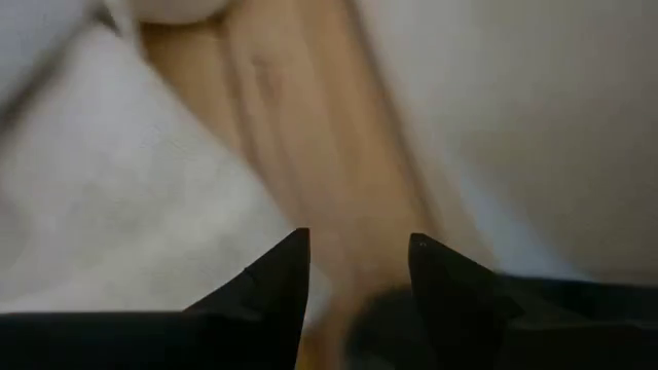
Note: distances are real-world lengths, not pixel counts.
How far is the spot at 146,139 located from the spot at 454,285?
Answer:
approx. 5.7 inches
Distance from the spot at 412,191 to the spot at 355,137?
Answer:
approx. 1.5 inches
How far back from the lens is the spot at 412,191?
Answer:
approx. 6.2 inches
